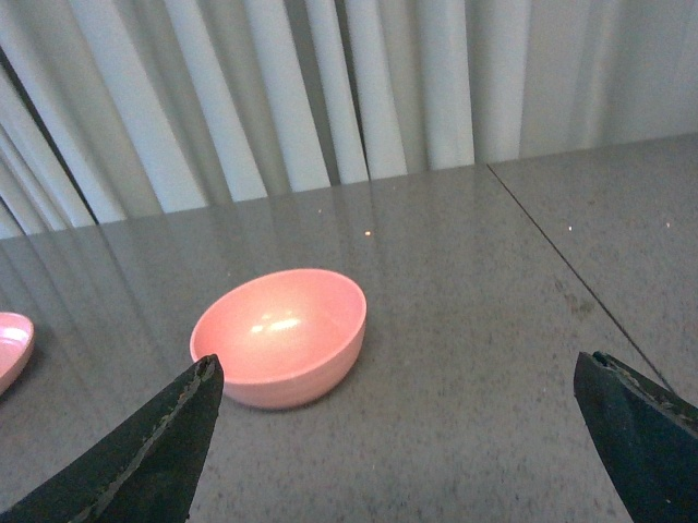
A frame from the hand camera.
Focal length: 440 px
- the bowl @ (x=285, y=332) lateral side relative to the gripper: left
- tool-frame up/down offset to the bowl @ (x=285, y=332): down 179 millimeters
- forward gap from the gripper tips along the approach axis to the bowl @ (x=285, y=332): 234 millimeters
